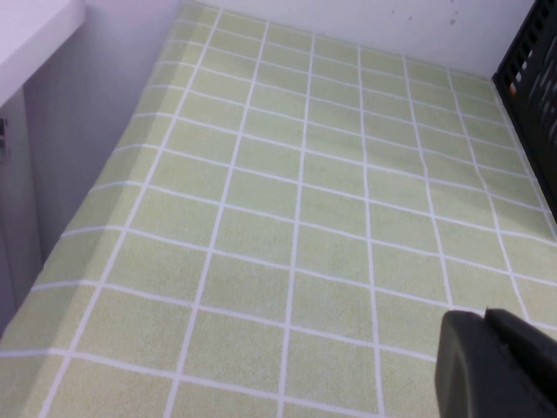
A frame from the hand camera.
Q1. Is the white ledge seen at <30, 26> less than 30 cm from the camera?
A1. Nope

Q2. farther from camera: the surface at <76, 261> than the pale lilac-grey panel seen at <96, 139>?
A2. Nope

Q3. Please tell me whether the surface at <360, 313> or the surface at <533, 238> is farther from the camera.
A3. The surface at <533, 238>

